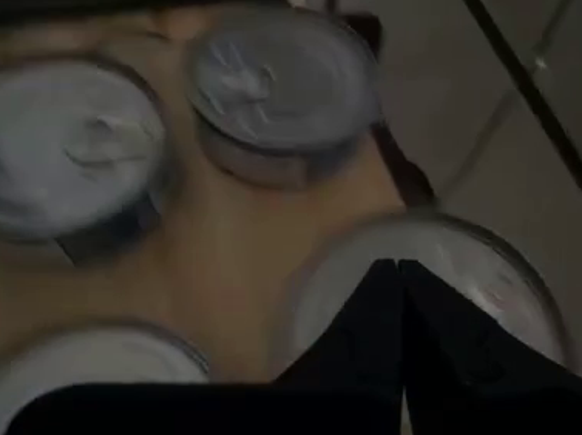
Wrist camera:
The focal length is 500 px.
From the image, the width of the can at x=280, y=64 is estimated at 7.8 centimeters.
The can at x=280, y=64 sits 21.8 centimeters from the camera.
